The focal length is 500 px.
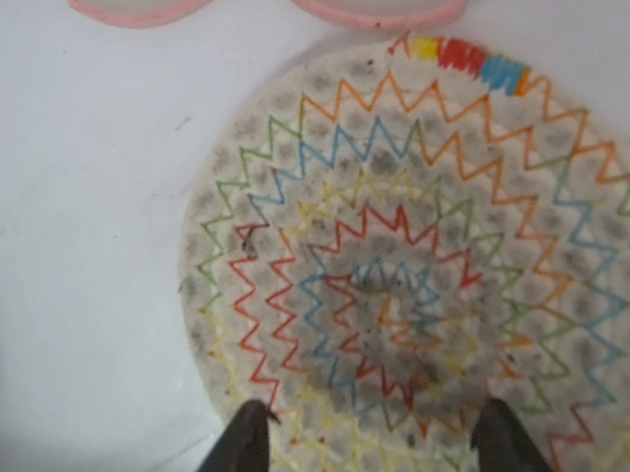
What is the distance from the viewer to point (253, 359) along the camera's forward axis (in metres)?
0.119

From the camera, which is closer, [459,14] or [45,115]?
[459,14]

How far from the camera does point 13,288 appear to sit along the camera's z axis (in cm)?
14.9

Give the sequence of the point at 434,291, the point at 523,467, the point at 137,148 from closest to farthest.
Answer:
the point at 523,467
the point at 434,291
the point at 137,148

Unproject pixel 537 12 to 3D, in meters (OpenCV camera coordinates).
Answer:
(0.041, -0.038, 0.082)

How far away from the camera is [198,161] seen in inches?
4.62

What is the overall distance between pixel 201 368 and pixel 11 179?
70 mm

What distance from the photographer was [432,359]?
0.334 ft

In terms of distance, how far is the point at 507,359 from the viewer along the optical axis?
96mm

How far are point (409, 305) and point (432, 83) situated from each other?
0.135ft

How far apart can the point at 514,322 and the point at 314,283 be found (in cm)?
4.1

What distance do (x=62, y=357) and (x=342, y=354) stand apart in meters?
0.084

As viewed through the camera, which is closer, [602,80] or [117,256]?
[602,80]

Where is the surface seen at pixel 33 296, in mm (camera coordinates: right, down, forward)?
(-75, 14, 147)

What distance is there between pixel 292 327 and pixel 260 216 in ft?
0.077

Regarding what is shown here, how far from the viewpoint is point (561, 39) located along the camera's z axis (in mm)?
82

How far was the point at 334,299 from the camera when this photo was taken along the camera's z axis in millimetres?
107

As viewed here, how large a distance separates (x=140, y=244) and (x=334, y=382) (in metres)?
0.057

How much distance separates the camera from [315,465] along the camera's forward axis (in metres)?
0.121

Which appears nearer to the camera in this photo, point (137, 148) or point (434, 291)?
point (434, 291)

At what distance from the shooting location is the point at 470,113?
3.42 inches

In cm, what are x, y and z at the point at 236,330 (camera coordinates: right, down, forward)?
(-1.7, 1.9, 11.9)

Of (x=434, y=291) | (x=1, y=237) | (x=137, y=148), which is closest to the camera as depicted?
(x=434, y=291)
